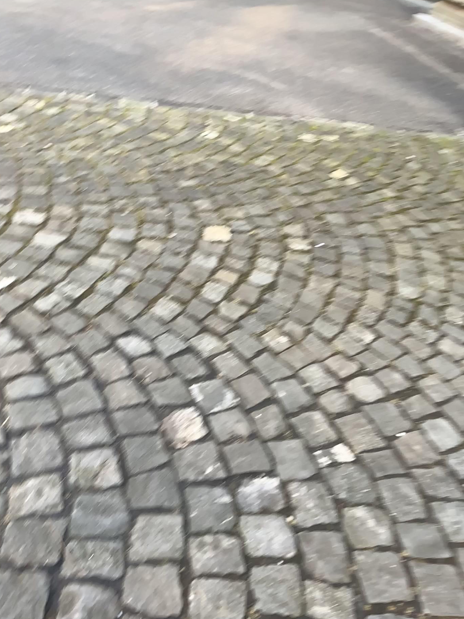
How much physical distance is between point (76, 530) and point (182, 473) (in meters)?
0.24

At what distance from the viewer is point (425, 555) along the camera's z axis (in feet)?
3.55

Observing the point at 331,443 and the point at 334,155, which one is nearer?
the point at 331,443

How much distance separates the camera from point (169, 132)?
9.25 ft

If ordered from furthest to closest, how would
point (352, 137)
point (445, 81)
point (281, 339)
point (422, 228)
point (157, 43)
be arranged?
point (445, 81)
point (157, 43)
point (352, 137)
point (422, 228)
point (281, 339)

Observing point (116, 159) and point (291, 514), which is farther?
point (116, 159)

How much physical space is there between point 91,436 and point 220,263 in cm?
85

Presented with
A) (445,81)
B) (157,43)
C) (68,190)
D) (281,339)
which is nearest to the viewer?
(281,339)

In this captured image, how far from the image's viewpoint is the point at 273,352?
1533mm

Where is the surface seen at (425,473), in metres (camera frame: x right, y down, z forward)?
(0.46, 0.39, 1.27)

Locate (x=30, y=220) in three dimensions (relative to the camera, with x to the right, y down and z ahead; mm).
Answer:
(-704, -310, 1880)

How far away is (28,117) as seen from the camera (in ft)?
8.78

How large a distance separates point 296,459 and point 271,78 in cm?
333

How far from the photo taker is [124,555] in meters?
0.98

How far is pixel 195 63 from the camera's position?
13.1ft

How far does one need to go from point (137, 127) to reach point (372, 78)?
251 cm

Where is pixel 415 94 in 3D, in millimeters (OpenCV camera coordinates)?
(1501, -1759, 4388)

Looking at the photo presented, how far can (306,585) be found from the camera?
0.99m

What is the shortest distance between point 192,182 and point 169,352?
1104 millimetres

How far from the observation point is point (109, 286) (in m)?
1.65

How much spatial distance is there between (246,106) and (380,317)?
2.11 metres

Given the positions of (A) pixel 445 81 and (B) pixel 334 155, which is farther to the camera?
(A) pixel 445 81

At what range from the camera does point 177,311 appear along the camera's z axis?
5.29 feet
